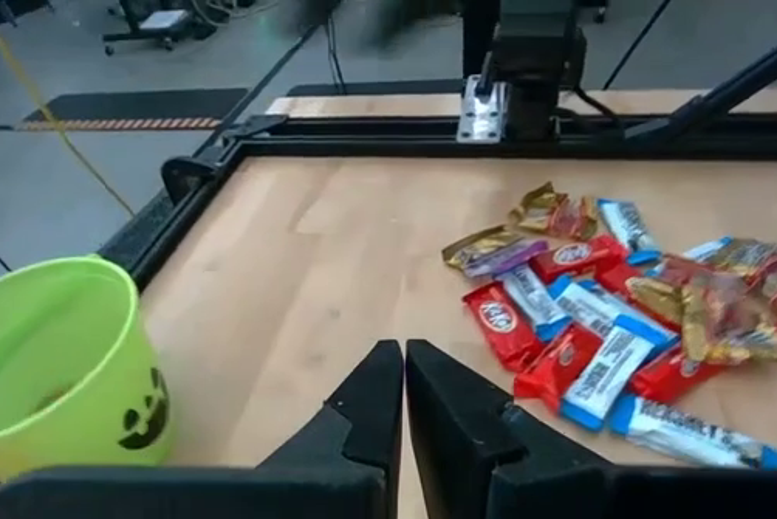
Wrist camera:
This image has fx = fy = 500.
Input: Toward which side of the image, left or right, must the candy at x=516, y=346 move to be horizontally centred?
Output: Left.
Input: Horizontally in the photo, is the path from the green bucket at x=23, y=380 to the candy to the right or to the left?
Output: Right.
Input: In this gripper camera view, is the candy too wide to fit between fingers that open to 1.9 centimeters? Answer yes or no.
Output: Yes.
